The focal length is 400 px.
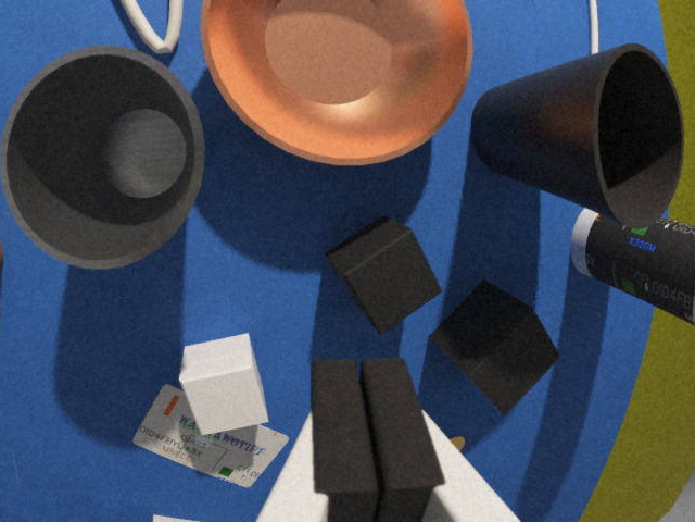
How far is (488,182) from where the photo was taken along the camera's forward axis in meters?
0.225

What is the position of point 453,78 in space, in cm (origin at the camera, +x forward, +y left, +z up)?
(17.1, -5.1, 8.4)

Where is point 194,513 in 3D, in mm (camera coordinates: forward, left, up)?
(236, 106, -183)

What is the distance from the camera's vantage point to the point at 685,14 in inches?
51.62

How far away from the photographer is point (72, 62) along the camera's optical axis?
0.090m

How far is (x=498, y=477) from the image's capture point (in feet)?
1.035

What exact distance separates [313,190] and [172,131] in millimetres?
75

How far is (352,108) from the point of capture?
0.186 m

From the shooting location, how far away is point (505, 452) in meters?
0.305

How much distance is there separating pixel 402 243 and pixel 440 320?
3.31 inches

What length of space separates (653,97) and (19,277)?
0.331 metres

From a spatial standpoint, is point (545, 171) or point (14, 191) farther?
point (545, 171)

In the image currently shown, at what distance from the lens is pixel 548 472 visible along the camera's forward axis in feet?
1.124

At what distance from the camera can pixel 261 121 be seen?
0.154 metres

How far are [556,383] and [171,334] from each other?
0.295 metres
